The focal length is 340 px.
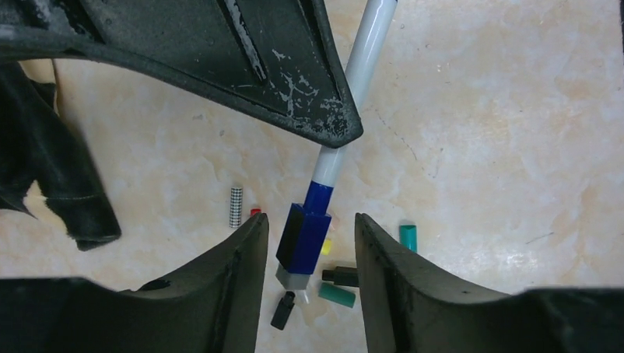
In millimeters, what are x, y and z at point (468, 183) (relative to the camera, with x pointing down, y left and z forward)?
(5, -117, 251)

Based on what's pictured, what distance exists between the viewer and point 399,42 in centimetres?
24.7

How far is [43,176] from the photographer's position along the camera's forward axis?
0.967 ft

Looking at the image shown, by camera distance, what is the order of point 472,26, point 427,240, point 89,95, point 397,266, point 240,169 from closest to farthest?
point 397,266 < point 472,26 < point 427,240 < point 240,169 < point 89,95

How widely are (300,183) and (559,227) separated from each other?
7.67 inches

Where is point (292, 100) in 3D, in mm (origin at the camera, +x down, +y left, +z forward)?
(-23, 6, 103)

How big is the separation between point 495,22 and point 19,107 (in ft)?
1.236

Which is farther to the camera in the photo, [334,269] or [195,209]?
[195,209]

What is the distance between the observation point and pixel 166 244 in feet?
1.033

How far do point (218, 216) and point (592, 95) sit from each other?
297 mm

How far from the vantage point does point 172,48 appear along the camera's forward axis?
0.088m

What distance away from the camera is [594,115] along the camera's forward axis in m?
0.227

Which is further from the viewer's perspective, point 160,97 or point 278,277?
point 160,97

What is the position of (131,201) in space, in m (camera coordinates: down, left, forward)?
(0.024, 0.172, 0.317)

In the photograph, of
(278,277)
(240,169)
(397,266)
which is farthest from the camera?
(240,169)

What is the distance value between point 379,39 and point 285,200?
7.47 inches

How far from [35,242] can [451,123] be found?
42.4 cm

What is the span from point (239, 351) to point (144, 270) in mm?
288

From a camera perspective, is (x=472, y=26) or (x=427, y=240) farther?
(x=427, y=240)

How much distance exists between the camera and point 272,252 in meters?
0.294

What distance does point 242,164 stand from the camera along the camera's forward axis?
287 mm

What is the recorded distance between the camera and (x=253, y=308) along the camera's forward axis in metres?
0.098

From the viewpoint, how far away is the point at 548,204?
0.790 ft
